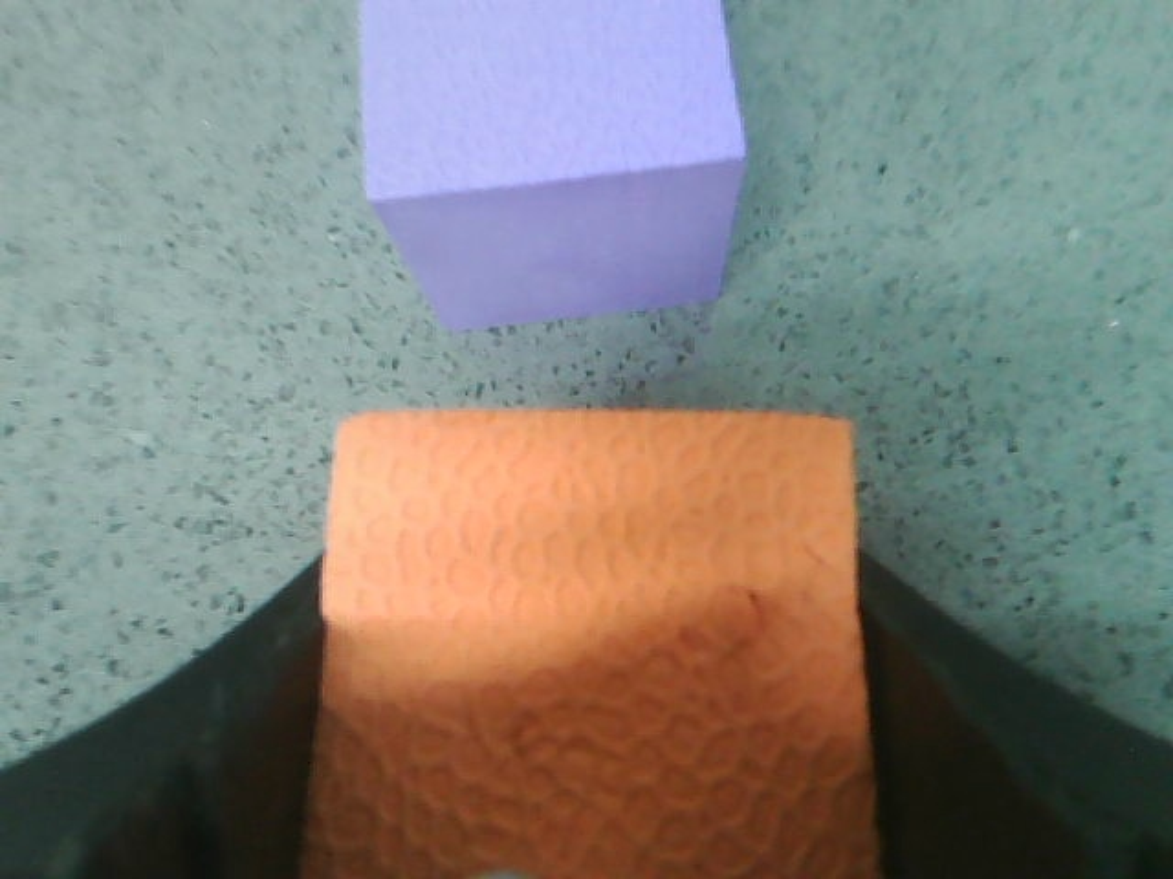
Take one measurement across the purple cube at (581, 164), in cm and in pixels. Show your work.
Physical size ≈ 5.8 cm
Endpoints: (365, 164), (743, 164)
Size in the image = 743 - 365 = 378 px
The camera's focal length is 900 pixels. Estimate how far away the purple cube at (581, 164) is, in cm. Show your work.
Depth = focal length × physical size / size in the image = 900 × 5.8 / 378 = 13.8 cm
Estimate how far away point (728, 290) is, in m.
0.194
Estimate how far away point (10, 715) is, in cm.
17.9
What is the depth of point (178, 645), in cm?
18.0
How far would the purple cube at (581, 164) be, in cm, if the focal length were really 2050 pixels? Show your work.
Depth = focal length × physical size / size in the image = 2050 × 5.8 / 378 = 31.5 cm
